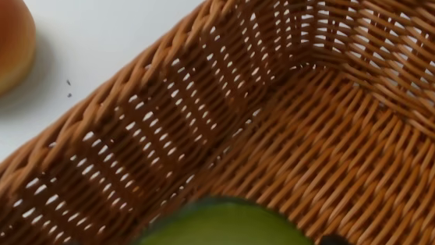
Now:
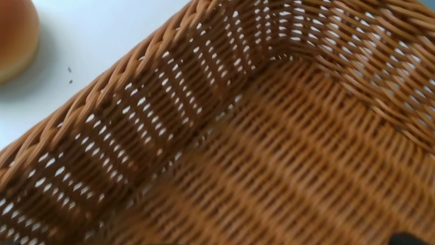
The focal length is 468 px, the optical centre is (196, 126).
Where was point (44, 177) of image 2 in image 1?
[32, 207]
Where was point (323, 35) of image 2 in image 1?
[350, 40]
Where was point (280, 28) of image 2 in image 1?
[302, 33]
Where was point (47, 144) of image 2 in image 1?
[37, 167]
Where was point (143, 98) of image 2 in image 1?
[150, 112]
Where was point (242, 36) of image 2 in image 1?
[260, 42]
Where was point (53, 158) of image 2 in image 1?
[44, 184]
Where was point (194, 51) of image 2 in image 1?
[207, 59]
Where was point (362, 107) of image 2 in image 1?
[398, 120]
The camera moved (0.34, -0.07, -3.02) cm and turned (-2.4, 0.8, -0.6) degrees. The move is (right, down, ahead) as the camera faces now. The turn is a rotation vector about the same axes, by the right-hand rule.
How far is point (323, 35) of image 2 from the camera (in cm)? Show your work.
Match in image 1: (350, 40)
Lens distortion: small
Without the rotation = (350, 40) rotated by (2.4, -0.8, 0.6) degrees = (345, 22)
Parallax in x = 345 − 323 = 22 px
Pixels from centre = 345 − 196 = 149 px
Depth = (focal length × move right − pixels from centre × move ahead) / parallax = (468 × 0.34 − 149 × (-3.02)) / 22 = (159.12 − (-449.98)) / 22 = 609.1 / 22 = 27.7 cm
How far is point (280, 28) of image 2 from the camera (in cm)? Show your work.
Match in image 1: (302, 33)
Lens distortion: small
Without the rotation = (302, 33) rotated by (2.4, -0.8, 0.6) degrees = (297, 14)
Parallax in x = 297 − 280 = 17 px
Pixels from centre = 297 − 196 = 101 px
Depth = (focal length × move right − pixels from centre × move ahead) / parallax = (468 × 0.34 − 101 × (-3.02)) / 17 = (159.12 − (-305.02)) / 17 = 464.14 / 17 = 27.3 cm
